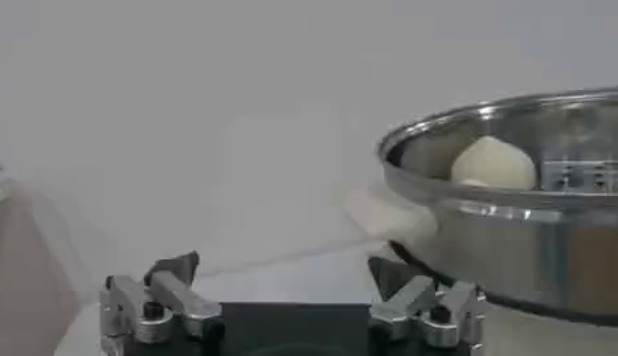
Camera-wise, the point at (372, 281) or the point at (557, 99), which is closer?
the point at (557, 99)

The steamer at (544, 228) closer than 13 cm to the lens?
nope

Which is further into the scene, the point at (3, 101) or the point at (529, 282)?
the point at (3, 101)

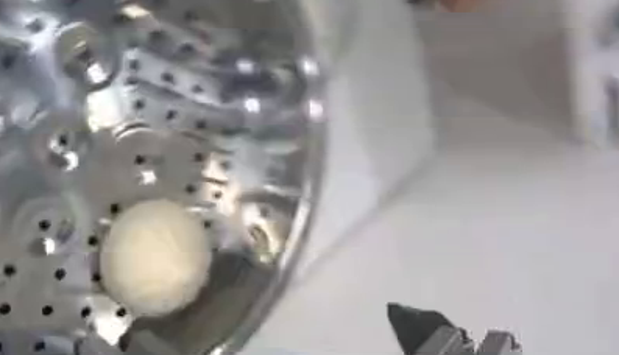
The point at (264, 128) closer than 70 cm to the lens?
yep

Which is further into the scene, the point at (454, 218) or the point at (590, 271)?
the point at (454, 218)

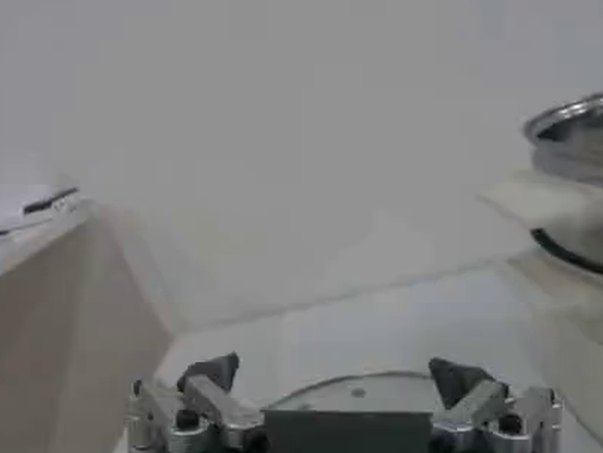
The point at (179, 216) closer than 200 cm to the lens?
yep

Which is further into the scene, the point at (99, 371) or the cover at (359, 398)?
the point at (99, 371)

